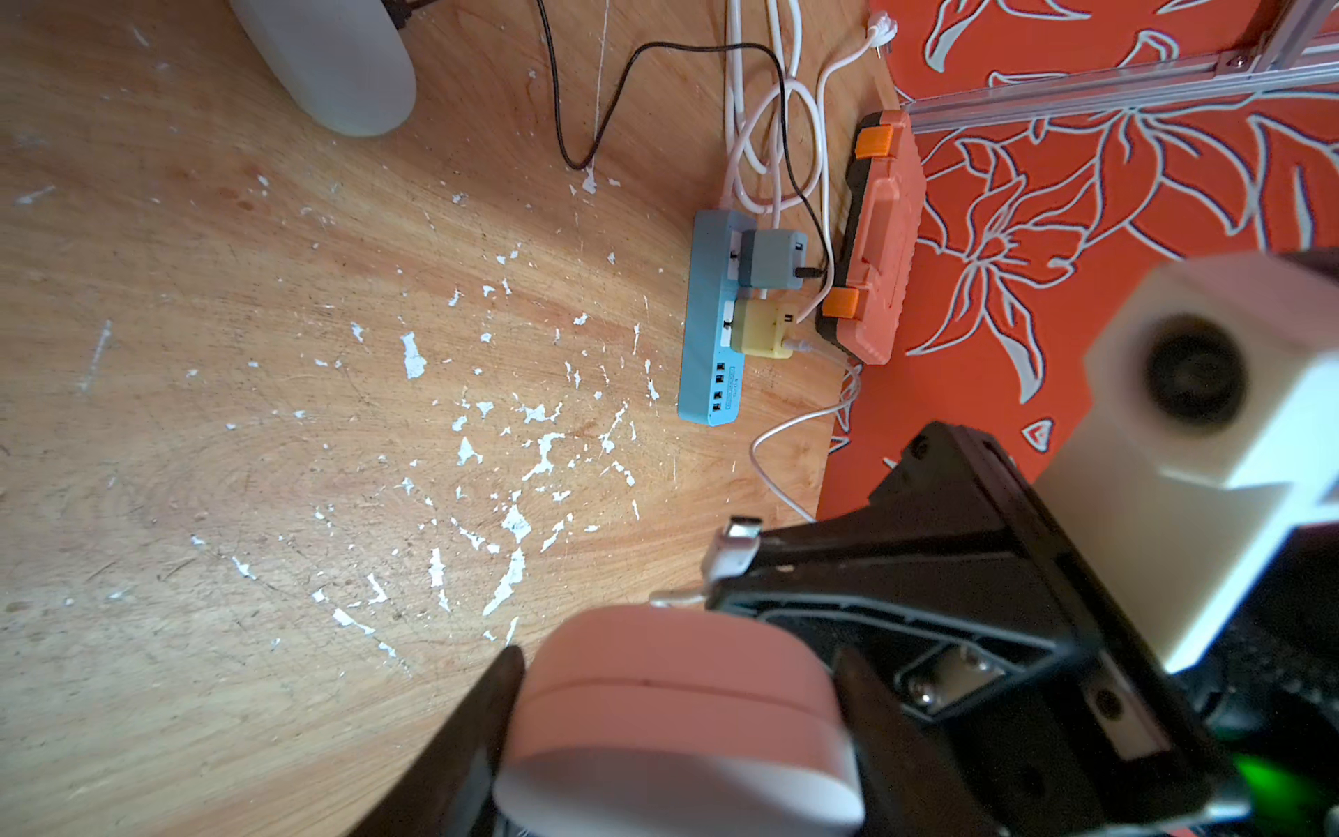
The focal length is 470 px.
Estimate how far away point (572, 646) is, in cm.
7.4
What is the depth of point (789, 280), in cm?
34.9
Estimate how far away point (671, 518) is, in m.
0.414
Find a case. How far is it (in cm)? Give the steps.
Position in the image: (674, 717)
Opposite edges: (510, 720), (843, 720)
Size in pixels = 843 - 510 = 333 px
Actual size ≈ 5.1 cm
Depth = focal length * actual size / size in pixels = 470 * 5.1 / 333 = 7.2 cm
